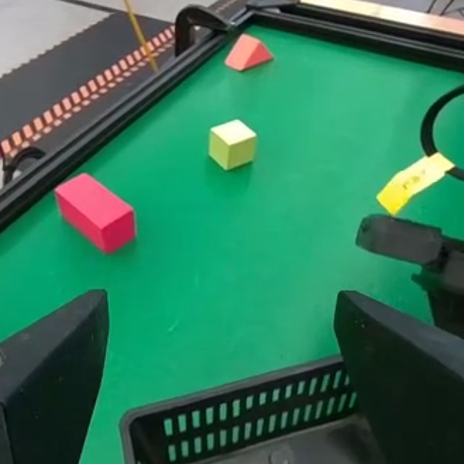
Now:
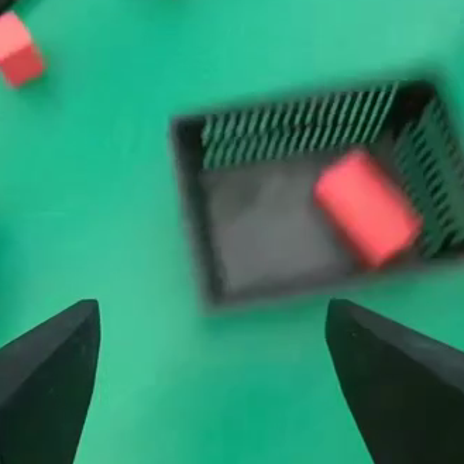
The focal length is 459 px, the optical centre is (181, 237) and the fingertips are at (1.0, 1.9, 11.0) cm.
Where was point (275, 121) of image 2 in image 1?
[248, 404]
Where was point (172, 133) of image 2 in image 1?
[128, 429]
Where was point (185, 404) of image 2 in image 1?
out of view
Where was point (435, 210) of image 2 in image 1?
out of view
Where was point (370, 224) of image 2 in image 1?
out of view
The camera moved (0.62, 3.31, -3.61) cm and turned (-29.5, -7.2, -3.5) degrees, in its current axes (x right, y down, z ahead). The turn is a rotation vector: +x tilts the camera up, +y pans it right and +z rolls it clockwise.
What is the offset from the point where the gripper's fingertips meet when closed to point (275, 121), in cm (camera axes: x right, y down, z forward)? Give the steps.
Same point in image 1: (248, 404)
Lens distortion: small
Without the rotation = (248, 404) rotated by (29.5, 7.2, 3.5) degrees = (302, 166)
Shift in y = 166 − 121 = 45 px
Pixels from centre = 166 − 237 = -71 px
Depth = (focal length × move down − pixels from centre × move ahead) / shift = (459 × 3.31 − (-71) × (-3.61)) / 45 = (1519.29 − 256.31) / 45 = 1262.98 / 45 = 28.1 cm
Right of the camera = (x − centre x) × depth / focal length = (275 − 181) × 28.1 / 459 = 5.8 cm
Down from the camera = (y − centre y) × depth / focal length = (121 − 237) × 28.1 / 459 = -7.1 cm
Offset = (right, down, depth) − fingertips = (5.8, -7.1, 28.1) − (1.0, 1.9, 11.0) = (4.8, -9.0, 17.1) cm
Would the fingertips close on that exact spot? no
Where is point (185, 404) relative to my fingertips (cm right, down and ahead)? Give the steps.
Same point in image 1: out of view, so can't triangulate
Depth ≈ 27.0 cm
Right of the camera = (x − centre x) × depth / focal length = (185 − 181) × 27.0 / 459 = 0.2 cm
Down from the camera = (y − centre y) × depth / focal length = (404 − 237) × 27.0 / 459 = 9.8 cm
Offset = (right, down, depth) − fingertips = (0.2, 9.8, 27.0) − (1.0, 1.9, 11.0) = (-0.8, 7.9, 16.0) cm
Would the fingertips close on that exact spot? no
